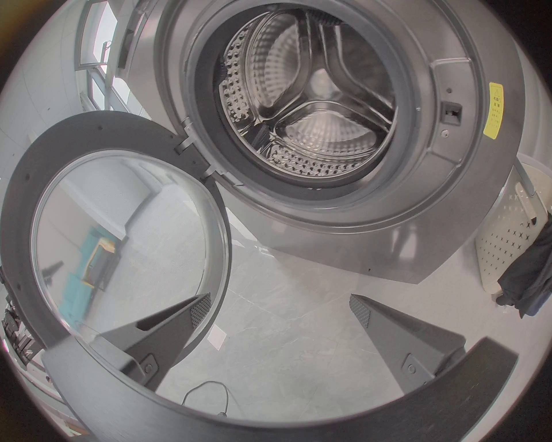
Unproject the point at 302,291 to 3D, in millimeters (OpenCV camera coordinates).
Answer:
(92, 245, 485)

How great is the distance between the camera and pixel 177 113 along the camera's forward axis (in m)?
0.211

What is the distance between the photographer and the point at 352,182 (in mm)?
235

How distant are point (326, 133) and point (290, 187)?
0.246m

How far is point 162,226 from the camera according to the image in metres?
1.341

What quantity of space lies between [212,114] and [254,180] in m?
0.154

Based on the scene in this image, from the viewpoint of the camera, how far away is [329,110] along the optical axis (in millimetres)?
351

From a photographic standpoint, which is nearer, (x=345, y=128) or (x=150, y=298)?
(x=345, y=128)

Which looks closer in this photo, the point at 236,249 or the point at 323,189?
the point at 323,189

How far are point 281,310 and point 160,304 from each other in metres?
0.806

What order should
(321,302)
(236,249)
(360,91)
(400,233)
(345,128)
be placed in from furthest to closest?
(236,249)
(321,302)
(345,128)
(360,91)
(400,233)

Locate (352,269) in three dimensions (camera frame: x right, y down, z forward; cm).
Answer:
(23.4, 14.8, 41.8)

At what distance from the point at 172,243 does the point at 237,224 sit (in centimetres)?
66.7

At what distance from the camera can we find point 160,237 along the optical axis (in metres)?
1.223

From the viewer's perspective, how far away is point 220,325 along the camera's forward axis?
1.688 feet

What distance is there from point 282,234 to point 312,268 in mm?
193

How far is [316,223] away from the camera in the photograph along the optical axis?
30.9 cm

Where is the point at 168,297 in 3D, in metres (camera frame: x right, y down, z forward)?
(-0.659, 0.465, 0.733)

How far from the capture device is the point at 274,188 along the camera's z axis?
313mm

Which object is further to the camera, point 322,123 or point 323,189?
point 322,123

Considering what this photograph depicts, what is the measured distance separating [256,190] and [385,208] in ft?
0.797

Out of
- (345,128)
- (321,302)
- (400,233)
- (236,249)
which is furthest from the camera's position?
(236,249)

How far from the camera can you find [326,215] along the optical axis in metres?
0.279
